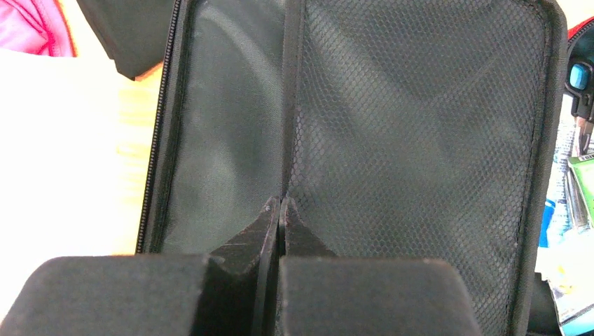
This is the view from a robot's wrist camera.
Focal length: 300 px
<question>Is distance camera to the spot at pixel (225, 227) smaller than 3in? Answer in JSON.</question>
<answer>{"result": false}</answer>
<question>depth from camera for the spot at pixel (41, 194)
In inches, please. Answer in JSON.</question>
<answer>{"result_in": 11.8}</answer>
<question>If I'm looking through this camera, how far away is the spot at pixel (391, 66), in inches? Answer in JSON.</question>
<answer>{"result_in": 6.5}</answer>
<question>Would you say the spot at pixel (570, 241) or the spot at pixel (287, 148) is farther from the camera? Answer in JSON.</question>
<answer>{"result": "spot at pixel (570, 241)"}</answer>
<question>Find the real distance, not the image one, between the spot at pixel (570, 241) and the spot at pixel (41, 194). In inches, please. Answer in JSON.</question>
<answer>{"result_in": 19.8}</answer>
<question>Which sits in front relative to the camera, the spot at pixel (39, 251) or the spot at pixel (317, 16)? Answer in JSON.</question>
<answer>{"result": "spot at pixel (317, 16)"}</answer>
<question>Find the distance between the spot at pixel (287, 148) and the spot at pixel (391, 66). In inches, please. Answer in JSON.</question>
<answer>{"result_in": 2.9}</answer>
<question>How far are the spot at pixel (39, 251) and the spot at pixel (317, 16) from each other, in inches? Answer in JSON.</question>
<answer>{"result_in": 13.7}</answer>
